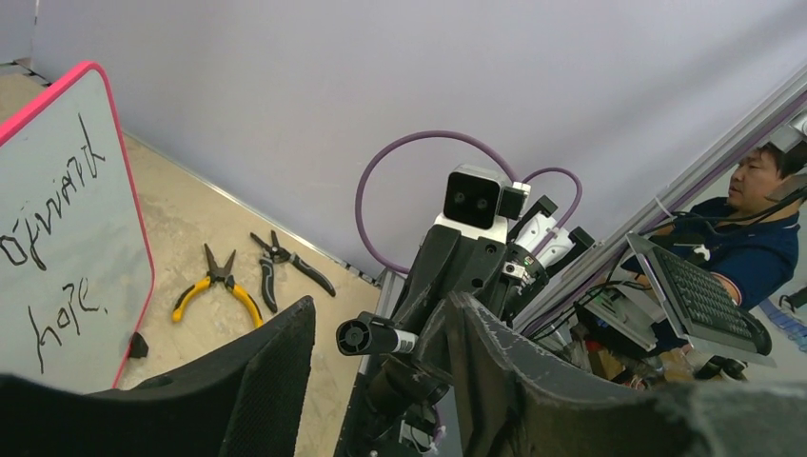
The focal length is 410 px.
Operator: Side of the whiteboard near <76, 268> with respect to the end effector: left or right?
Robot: left
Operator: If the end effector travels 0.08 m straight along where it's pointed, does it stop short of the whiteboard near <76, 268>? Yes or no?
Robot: yes
